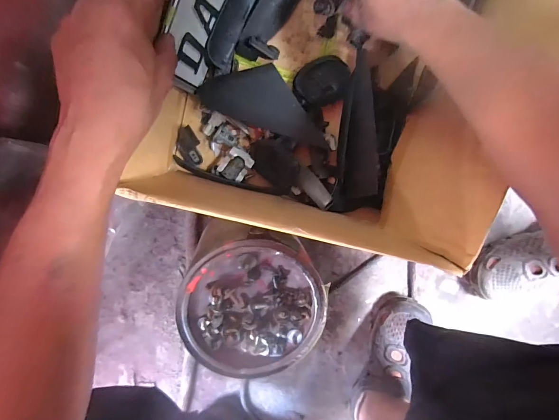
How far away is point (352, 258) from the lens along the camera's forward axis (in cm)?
53.3

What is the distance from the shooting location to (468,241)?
29.1cm

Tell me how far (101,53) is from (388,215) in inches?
13.25

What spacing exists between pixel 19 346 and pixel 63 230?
0.071 m

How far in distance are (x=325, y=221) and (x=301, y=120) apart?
141mm

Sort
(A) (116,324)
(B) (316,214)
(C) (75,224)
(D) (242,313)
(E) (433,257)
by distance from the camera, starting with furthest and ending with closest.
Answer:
(A) (116,324) → (B) (316,214) → (D) (242,313) → (E) (433,257) → (C) (75,224)

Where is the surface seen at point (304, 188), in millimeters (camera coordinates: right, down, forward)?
(35, -30, 434)

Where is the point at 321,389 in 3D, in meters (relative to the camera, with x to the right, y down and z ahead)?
(0.077, 0.334, 0.569)

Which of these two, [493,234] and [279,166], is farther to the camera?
[493,234]

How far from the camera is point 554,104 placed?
0.209m

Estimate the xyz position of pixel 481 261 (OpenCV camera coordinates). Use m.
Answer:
(0.356, 0.090, 0.537)

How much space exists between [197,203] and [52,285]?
208 mm

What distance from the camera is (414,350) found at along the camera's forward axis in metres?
0.431

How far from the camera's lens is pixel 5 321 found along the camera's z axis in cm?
18.1

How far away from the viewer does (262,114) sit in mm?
422

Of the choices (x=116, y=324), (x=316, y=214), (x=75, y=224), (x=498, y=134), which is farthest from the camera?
(x=116, y=324)

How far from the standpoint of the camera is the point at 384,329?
0.535 m

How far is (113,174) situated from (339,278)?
0.410 m

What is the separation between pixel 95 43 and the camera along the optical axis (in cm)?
21.2

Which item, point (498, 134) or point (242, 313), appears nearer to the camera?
point (498, 134)

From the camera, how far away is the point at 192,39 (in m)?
0.345

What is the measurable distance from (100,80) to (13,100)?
0.265 m

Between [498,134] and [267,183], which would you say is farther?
[267,183]
